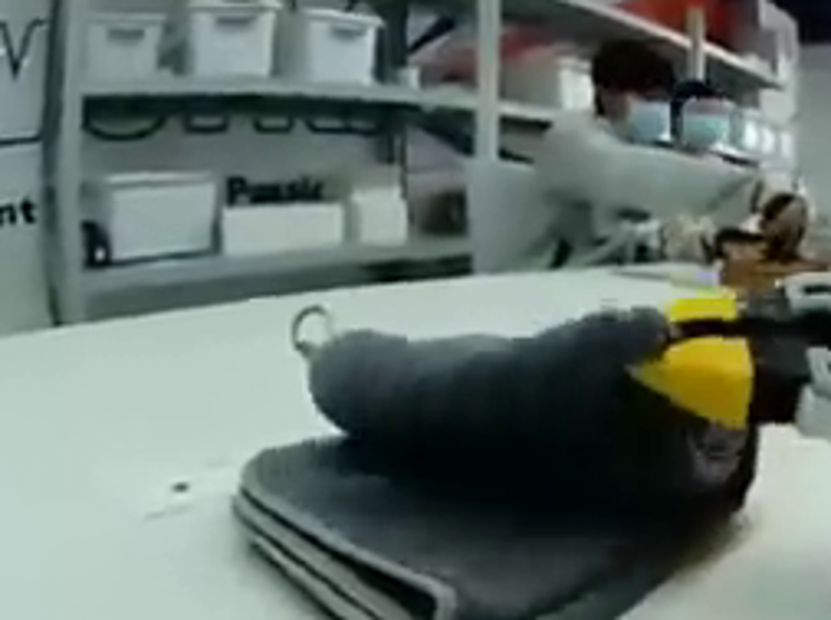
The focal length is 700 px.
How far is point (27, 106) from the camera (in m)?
1.926
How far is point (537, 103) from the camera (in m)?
3.034
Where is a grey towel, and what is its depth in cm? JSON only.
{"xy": [514, 493], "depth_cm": 29.5}
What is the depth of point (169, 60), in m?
1.903
